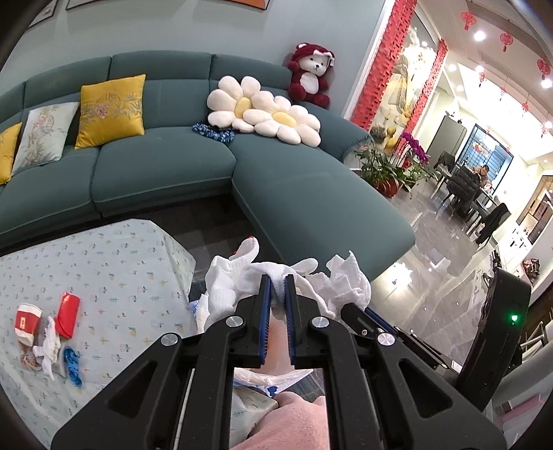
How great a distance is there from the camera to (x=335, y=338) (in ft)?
0.22

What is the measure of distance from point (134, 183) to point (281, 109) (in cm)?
108.8

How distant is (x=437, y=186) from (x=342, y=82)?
3.69 meters

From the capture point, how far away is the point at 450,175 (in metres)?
3.34

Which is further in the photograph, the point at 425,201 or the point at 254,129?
the point at 425,201

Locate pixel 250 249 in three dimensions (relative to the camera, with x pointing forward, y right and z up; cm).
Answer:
(15.9, -2.0, -1.8)

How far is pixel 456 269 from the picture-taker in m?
1.69

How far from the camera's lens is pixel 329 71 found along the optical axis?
1514mm

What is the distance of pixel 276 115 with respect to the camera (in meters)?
1.32

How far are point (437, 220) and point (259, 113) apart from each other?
2.80 meters

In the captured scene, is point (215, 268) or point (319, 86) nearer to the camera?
point (215, 268)

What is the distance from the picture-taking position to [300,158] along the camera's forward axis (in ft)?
3.60

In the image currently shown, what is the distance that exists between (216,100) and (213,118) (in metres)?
0.13

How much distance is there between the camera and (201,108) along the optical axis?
1.18 metres

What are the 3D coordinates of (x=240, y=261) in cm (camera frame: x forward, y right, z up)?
(14.7, -2.6, -2.6)

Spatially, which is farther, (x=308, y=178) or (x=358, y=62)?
(x=358, y=62)

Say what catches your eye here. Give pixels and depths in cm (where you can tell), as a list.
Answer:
- teal corner sofa (173, 162): 83.6 cm
- blue scrap (73, 362)
- white scrap (50, 346)
- red packet (67, 313)
- red-and-white paper cup (28, 322)
- flower-patterned tablecloth (104, 270): 35.9 cm

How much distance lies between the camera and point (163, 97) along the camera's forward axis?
1.01 m
